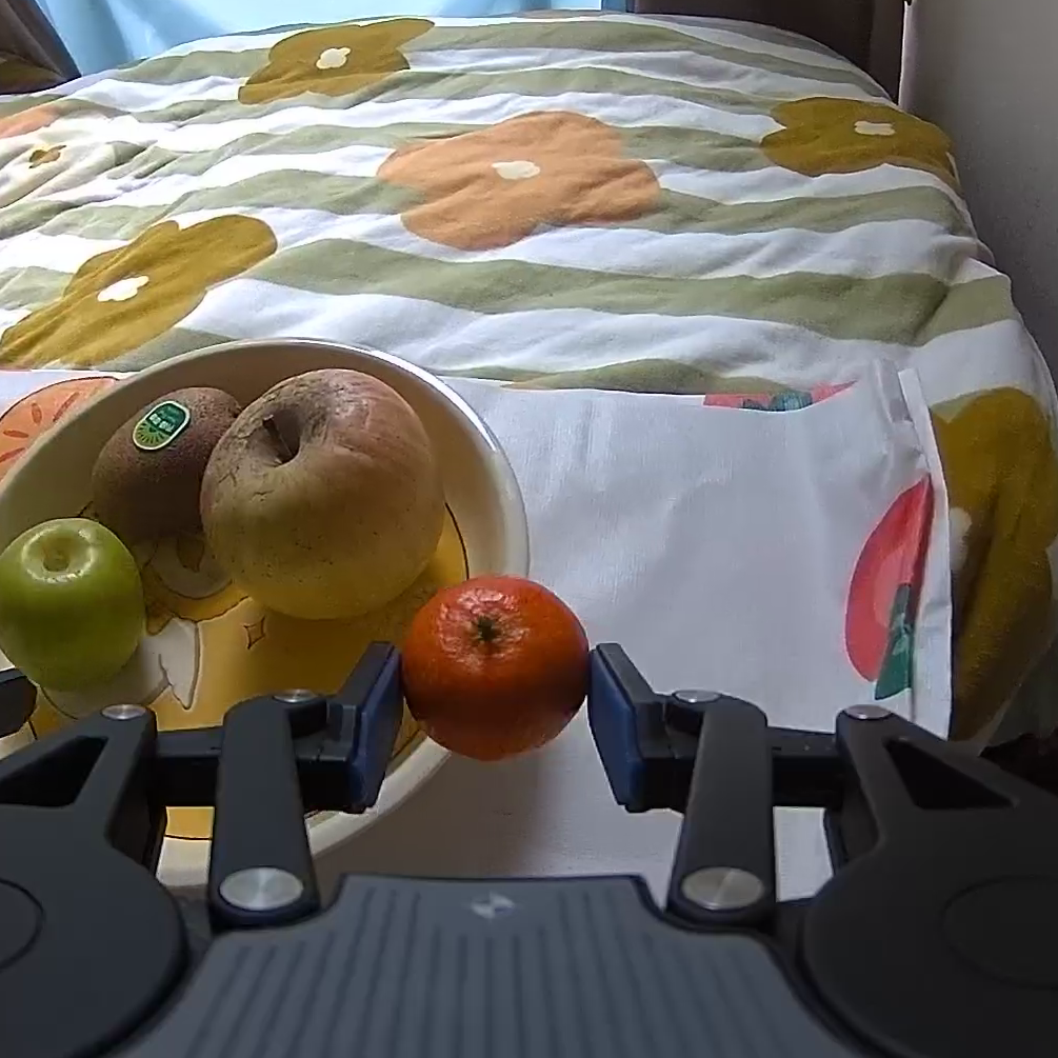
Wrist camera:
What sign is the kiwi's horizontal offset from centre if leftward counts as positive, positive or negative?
Positive
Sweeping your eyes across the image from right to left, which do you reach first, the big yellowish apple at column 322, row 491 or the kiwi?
The big yellowish apple
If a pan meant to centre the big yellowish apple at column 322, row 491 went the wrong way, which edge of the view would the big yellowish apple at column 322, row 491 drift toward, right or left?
Left
